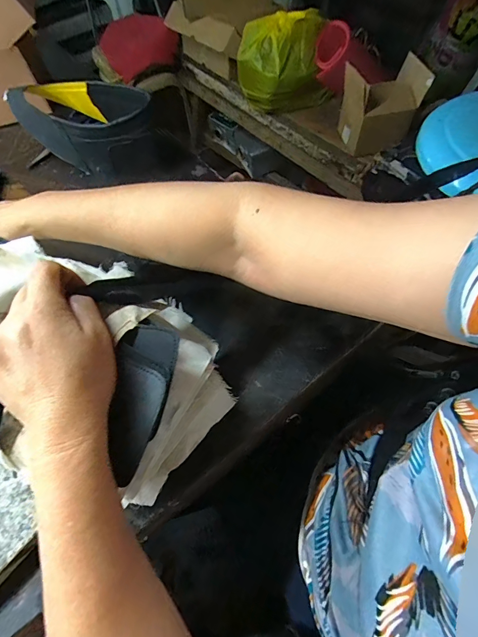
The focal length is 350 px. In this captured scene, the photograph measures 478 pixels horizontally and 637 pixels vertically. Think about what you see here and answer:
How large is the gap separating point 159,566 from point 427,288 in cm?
72.4

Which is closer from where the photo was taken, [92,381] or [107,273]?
[92,381]

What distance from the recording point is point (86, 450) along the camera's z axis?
0.203 metres

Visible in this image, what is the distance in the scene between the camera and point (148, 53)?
4.614ft

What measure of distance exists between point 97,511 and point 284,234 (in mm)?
206

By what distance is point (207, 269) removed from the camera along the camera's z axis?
304 mm

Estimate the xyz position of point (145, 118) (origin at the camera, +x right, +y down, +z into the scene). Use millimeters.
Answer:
(-127, -271, 470)

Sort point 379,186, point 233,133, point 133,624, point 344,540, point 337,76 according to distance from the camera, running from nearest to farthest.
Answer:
point 133,624
point 344,540
point 379,186
point 337,76
point 233,133

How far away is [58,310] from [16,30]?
587 mm

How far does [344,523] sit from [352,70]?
0.895m

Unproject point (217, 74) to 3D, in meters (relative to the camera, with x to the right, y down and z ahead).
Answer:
(-0.073, -0.822, 1.169)

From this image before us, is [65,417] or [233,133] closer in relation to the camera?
[65,417]

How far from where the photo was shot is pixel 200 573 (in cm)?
67.1

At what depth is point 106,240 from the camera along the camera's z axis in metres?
0.323

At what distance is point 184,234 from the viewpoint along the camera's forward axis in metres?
0.274

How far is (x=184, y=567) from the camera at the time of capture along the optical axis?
66.9cm

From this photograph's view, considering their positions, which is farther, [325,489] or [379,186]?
[379,186]

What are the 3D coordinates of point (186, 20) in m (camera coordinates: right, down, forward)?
(-0.165, -0.933, 1.090)

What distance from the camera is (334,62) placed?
89.8 centimetres

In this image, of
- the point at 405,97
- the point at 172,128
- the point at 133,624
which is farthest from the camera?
the point at 172,128

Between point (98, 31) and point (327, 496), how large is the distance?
2190 mm

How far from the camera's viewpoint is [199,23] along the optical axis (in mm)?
1069

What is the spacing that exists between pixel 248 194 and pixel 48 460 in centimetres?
22.0
